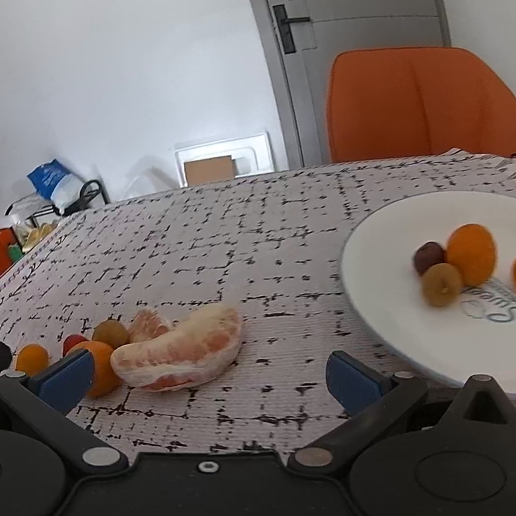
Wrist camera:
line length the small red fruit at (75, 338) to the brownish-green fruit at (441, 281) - 247 mm.
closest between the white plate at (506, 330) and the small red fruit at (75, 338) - The white plate.
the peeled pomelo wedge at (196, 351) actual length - 78 mm.
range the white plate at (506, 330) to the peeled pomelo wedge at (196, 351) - 192 mm.
